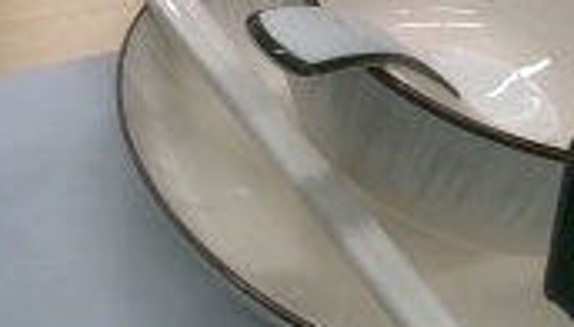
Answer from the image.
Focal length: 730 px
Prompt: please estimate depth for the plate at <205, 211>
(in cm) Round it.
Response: 20 centimeters

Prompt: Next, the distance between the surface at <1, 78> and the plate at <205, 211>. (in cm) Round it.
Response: 9 centimeters

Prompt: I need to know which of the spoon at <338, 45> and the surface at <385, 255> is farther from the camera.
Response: the surface at <385, 255>

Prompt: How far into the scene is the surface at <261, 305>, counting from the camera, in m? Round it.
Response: 0.16 meters

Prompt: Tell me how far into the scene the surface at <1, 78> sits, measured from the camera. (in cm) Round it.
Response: 23 centimeters

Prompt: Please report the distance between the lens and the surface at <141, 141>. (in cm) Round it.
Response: 19 centimeters

